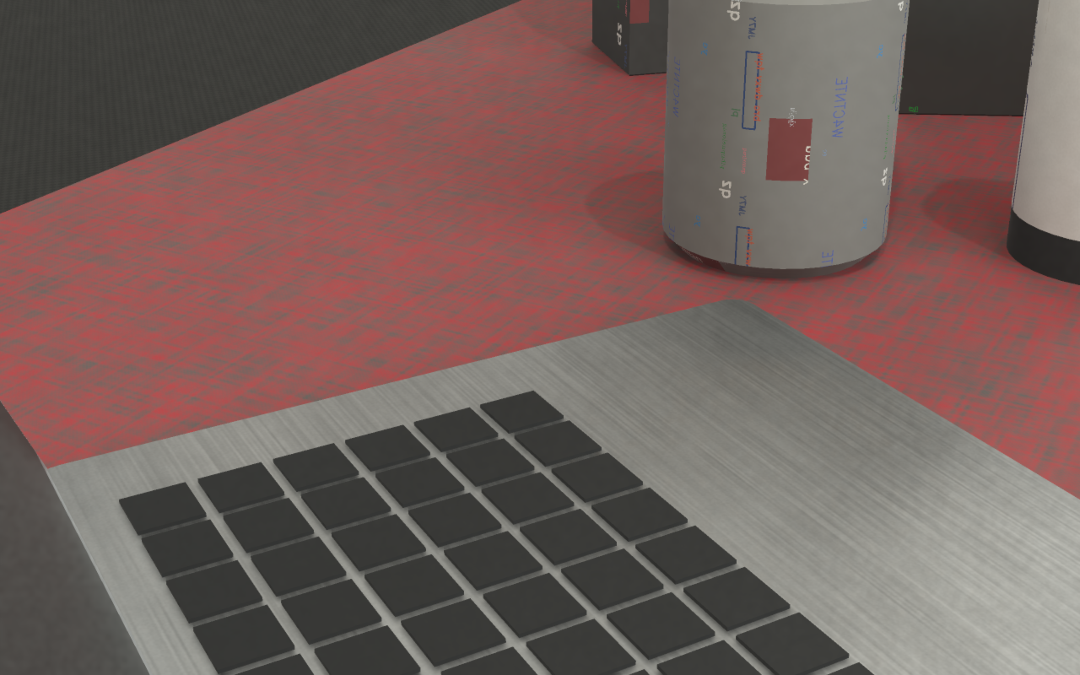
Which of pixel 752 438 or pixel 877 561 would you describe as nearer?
pixel 877 561

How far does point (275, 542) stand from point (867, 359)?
0.638 feet

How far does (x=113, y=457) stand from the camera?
14.77 inches

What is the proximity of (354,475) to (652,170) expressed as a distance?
0.269 meters

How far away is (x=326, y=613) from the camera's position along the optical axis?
314mm

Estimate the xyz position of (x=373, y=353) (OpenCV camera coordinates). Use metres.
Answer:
(-0.050, 0.005, 0.454)

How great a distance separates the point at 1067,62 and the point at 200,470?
0.966 feet

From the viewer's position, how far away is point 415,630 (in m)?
0.309

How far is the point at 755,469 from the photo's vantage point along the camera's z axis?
368 millimetres

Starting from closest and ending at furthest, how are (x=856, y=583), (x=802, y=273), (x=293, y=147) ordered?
(x=856, y=583), (x=802, y=273), (x=293, y=147)

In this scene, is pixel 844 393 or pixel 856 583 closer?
pixel 856 583

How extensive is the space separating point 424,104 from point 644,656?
16.66 inches

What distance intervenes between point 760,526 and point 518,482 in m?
0.058

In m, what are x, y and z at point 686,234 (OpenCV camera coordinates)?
(0.049, -0.035, 0.508)

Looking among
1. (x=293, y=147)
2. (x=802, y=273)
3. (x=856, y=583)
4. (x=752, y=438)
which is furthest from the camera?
(x=293, y=147)

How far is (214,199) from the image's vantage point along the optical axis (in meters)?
0.574

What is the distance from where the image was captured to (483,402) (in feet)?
1.313

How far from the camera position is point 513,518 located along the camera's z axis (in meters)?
0.347

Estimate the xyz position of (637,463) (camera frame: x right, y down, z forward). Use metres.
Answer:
(0.024, 0.031, 0.371)

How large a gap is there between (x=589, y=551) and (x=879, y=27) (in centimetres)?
21.7

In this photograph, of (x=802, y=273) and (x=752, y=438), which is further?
(x=802, y=273)

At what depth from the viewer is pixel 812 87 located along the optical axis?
46.9cm

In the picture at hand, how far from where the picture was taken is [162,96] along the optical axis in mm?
3905
